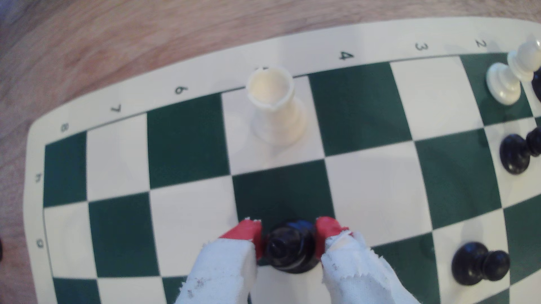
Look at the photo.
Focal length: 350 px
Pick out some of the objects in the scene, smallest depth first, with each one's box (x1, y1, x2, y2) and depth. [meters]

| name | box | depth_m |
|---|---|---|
| white chess pawn | [246, 67, 306, 146] | 0.117 |
| white chess pawn | [486, 40, 541, 105] | 0.124 |
| green and white chessboard | [24, 17, 541, 304] | 0.142 |

